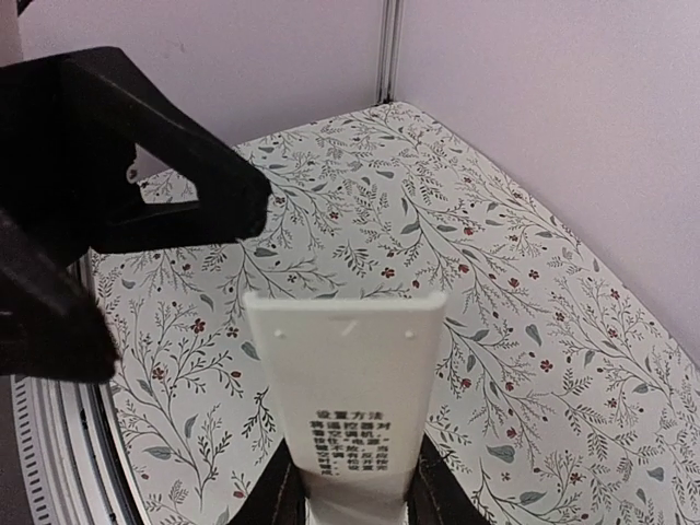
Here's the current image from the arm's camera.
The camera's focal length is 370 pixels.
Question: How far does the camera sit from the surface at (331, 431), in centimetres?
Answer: 6.5 cm, roughly.

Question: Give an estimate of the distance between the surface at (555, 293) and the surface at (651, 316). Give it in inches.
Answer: I'd say 7.3 in.

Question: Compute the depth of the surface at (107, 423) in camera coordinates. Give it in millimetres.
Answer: 332 mm from the camera.

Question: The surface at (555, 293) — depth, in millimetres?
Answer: The depth is 469 mm.

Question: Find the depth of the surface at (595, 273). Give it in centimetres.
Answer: Roughly 49.3 cm.

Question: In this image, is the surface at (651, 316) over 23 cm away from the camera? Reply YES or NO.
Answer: YES

